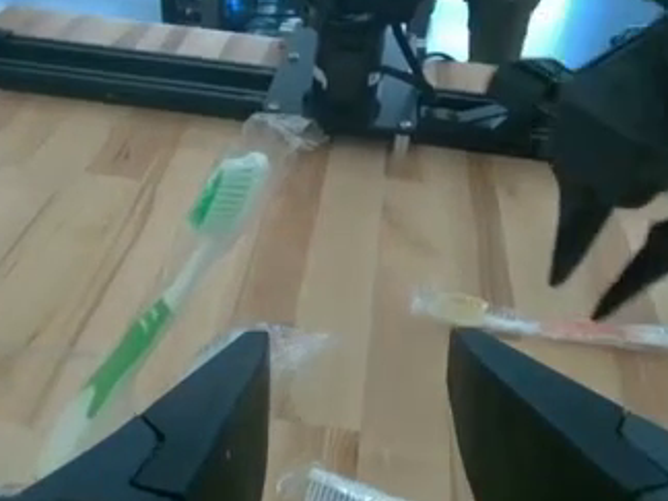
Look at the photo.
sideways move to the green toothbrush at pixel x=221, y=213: left by 3.5 cm
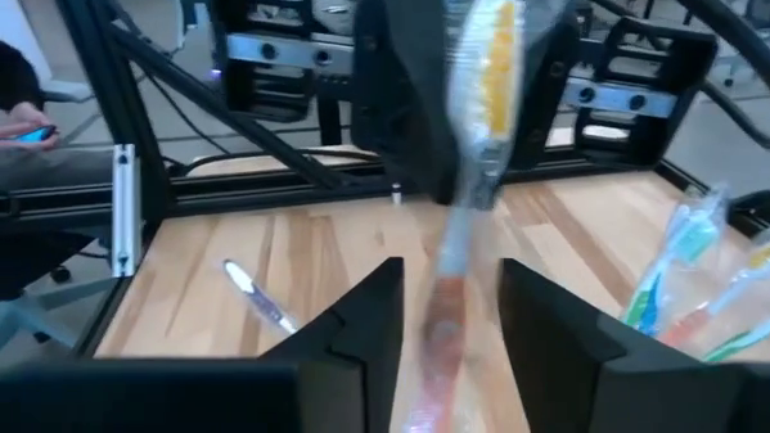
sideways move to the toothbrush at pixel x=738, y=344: right by 18.3 cm
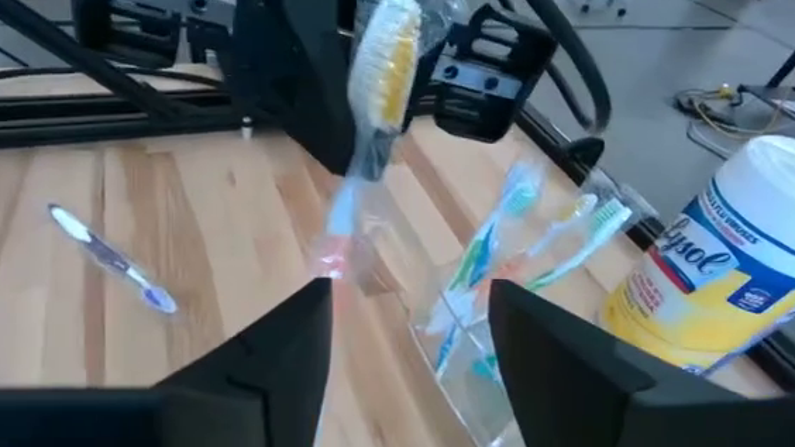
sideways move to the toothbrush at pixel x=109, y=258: left by 24.6 cm
